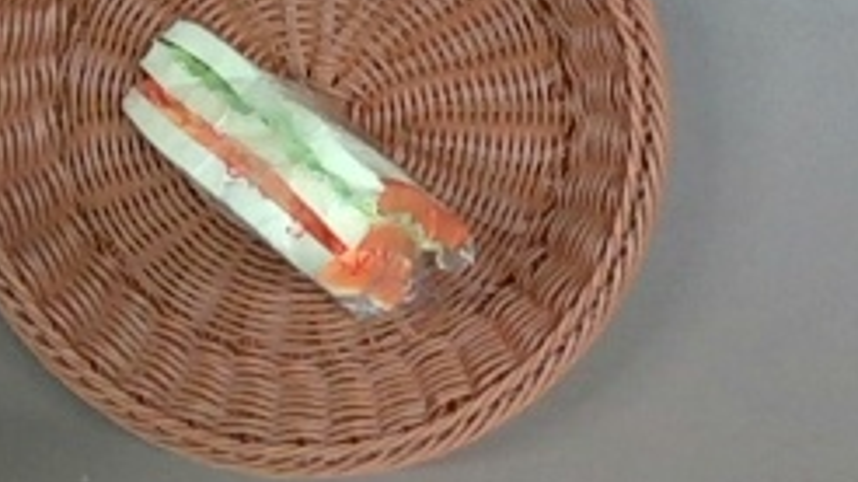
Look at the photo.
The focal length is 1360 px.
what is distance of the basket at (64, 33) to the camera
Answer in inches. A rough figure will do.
The depth is 22 in.

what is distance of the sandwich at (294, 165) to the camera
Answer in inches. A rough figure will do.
The depth is 21 in.

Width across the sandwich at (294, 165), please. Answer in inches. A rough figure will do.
roughly 2 in

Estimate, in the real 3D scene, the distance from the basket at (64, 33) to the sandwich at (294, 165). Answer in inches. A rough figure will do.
Somewhere around 5 in.

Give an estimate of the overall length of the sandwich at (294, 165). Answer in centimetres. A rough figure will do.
It comes to about 15 cm.

